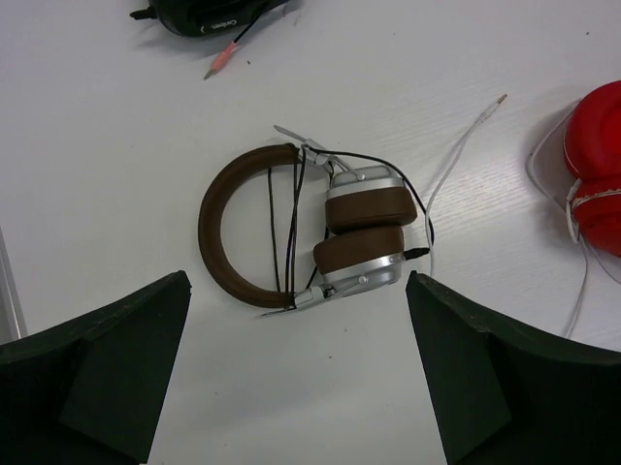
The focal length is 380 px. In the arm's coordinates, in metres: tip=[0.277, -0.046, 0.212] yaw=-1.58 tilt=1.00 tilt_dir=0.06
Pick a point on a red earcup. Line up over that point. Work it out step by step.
Red earcup: pixel (594, 130)
Going straight down, the gripper lands at: (324, 280)
Error right in the picture ≈ 0.212 m
Error up in the picture ≈ 0.114 m
Picture right, in the arm's axes = (cos(yaw), sin(yaw)) = (cos(-1.58), sin(-1.58)) = (-0.009, -1.000)
Picture up, in the arm's axes = (-sin(yaw), cos(yaw)) = (1.000, -0.009)
Move = error right · picture right + error up · picture up = 0.212 · (-0.009, -1.000) + 0.114 · (1.000, -0.009) = (0.112, -0.213) m
Goal = tip + move = (0.277, -0.046) + (0.112, -0.213) = (0.389, -0.259) m
Distance to move = √(0.112² + (-0.213)²) = 0.241 m
Lined up to begin with (within 0.02 m)? 0.241 ≥ 0.02, so no
